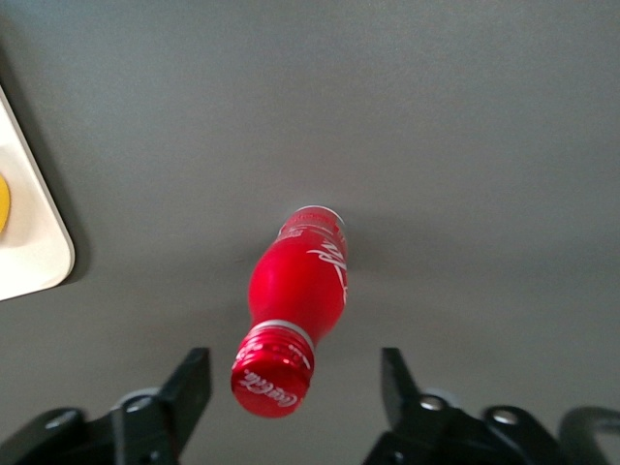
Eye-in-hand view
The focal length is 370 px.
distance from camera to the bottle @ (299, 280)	0.15 m.
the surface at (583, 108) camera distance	0.27 m.
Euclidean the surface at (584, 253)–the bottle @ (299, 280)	0.26 m.
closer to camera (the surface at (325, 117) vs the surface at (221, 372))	The surface at (325, 117).
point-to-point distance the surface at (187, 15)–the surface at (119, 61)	0.06 m.
